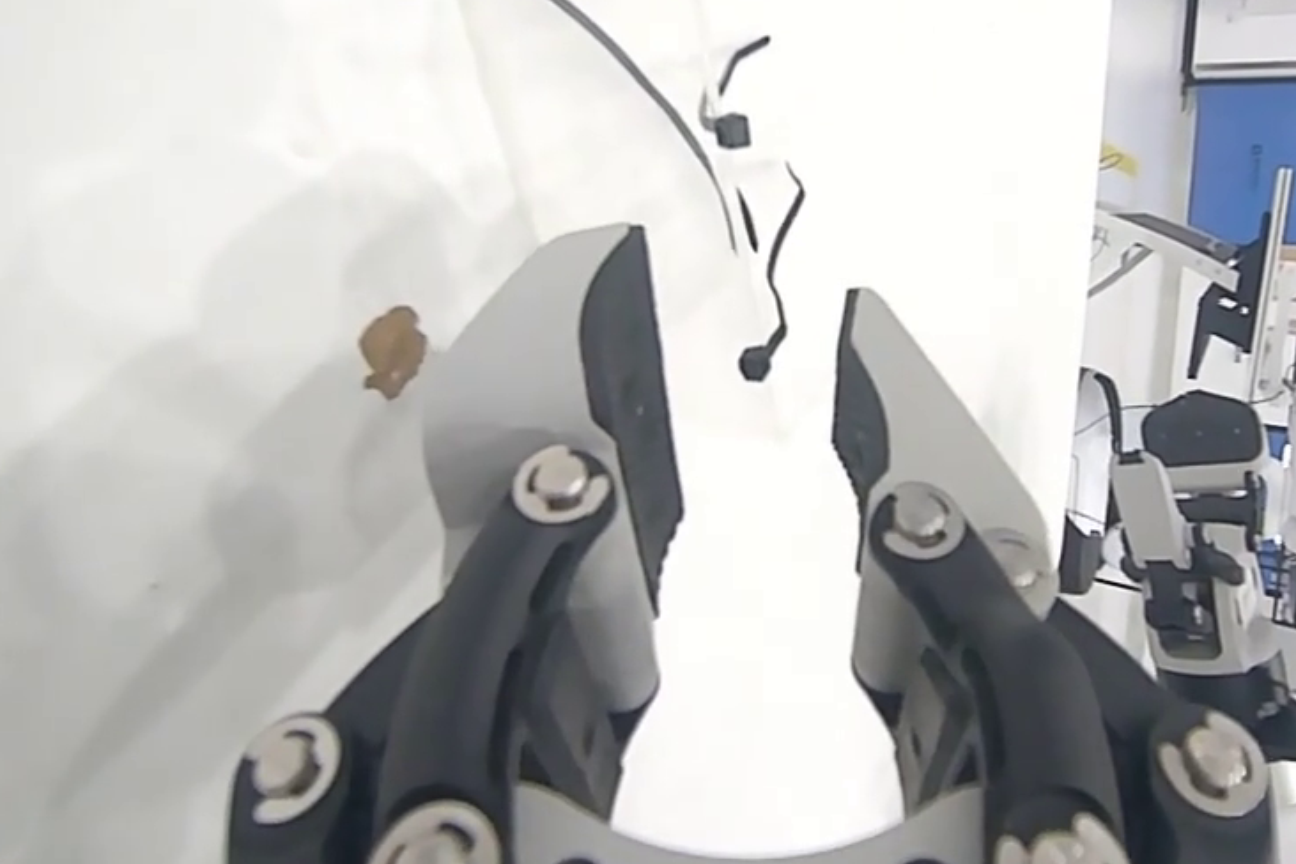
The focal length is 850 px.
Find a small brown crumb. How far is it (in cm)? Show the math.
Position in the image: (392, 347)
Edge pixels: (366, 386), (415, 313)
Size in the image = √((415 - 366)² + (386 - 313)²) = 88 px
Physical size ≈ 1.4 cm
Distance = focal length × physical size / size in the image = 850 × 1.4 / 88 = 13.5 cm
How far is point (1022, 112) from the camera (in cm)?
42.9
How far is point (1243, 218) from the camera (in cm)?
540.4
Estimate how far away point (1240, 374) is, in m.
2.140
